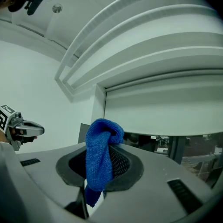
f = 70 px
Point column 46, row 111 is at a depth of 35 inches.
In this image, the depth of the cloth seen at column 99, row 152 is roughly 3 inches.
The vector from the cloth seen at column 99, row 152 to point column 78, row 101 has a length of 51 inches.
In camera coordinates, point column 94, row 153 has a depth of 3 inches.
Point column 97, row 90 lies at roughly 37 inches from the camera.
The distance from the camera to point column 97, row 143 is 3 inches.
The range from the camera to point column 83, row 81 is 45 inches.
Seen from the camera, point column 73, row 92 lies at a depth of 54 inches.
